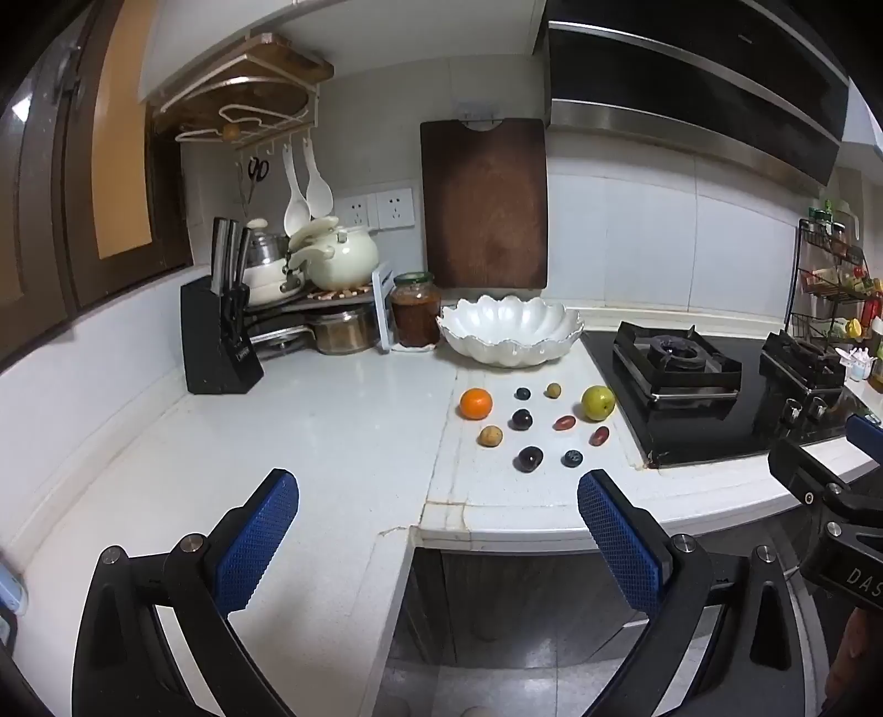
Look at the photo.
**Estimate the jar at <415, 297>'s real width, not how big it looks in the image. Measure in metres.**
0.095 meters

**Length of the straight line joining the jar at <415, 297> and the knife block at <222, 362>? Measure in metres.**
0.396 meters

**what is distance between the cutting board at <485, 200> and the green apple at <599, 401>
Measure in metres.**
0.485 meters

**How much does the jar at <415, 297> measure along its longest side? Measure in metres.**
0.151 meters

